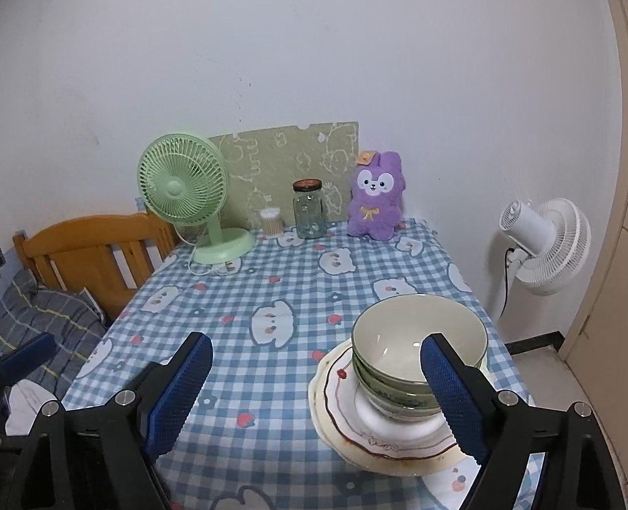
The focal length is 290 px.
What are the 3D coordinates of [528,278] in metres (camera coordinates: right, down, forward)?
(0.593, 0.063, 0.655)

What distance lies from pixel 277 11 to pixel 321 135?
36.7 cm

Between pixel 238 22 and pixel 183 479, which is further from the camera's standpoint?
pixel 238 22

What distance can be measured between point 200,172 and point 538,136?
95.8 centimetres

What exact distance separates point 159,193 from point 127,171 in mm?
336

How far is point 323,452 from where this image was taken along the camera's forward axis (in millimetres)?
274

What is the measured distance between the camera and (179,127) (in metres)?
0.700

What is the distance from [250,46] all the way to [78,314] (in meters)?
1.060

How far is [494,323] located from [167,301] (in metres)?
0.932

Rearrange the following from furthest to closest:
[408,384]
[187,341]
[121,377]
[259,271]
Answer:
[259,271] > [121,377] > [408,384] > [187,341]

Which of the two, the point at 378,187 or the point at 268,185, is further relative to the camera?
the point at 268,185

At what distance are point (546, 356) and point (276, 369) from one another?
141.3 centimetres

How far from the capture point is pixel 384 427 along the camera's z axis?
0.877 ft

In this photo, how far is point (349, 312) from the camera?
1.605ft

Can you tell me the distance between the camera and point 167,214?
59.5 cm

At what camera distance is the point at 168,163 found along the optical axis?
1.718 ft

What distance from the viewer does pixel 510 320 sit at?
1032mm

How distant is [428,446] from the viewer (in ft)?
0.714

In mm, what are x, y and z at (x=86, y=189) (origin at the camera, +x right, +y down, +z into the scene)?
(-782, -226, 773)

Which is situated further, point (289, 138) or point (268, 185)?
point (268, 185)

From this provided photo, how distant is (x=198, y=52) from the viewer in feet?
1.963

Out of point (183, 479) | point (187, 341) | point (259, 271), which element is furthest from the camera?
point (259, 271)

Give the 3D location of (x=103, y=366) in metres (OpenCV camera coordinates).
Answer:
(-0.371, 0.194, 0.393)
